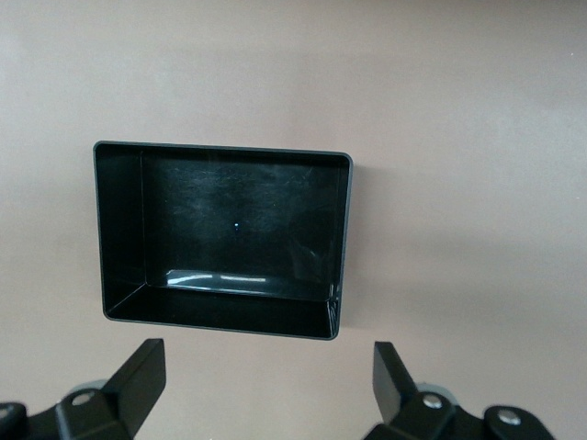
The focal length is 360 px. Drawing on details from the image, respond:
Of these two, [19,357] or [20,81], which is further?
[19,357]

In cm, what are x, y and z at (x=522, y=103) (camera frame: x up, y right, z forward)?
(16.0, 31.4, 48.1)

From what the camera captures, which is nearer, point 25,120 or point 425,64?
point 425,64

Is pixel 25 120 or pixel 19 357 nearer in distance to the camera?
pixel 25 120

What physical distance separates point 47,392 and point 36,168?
0.393 m

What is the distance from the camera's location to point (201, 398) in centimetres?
59.9

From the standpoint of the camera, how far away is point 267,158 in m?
0.520

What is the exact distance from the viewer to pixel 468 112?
19.25 inches

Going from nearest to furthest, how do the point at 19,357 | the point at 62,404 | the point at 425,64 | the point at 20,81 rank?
the point at 62,404 → the point at 425,64 → the point at 20,81 → the point at 19,357

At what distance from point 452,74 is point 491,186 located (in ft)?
0.547

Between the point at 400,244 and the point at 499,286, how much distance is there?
0.162 m

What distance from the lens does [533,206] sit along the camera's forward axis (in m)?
0.503

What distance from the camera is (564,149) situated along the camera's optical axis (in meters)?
0.487

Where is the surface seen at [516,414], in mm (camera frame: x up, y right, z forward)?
(-53, 61, 95)

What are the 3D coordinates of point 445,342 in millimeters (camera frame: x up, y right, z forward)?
(-190, 236, 548)

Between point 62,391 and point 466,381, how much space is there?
0.687 m

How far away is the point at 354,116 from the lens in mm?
503

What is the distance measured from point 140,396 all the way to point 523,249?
21.70 inches

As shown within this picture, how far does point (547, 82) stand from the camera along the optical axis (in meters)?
0.474

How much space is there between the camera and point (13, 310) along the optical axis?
0.599 m

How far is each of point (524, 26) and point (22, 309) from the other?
87.4 cm

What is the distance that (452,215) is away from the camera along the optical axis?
0.515m

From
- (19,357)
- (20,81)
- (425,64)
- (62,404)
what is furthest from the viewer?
(19,357)
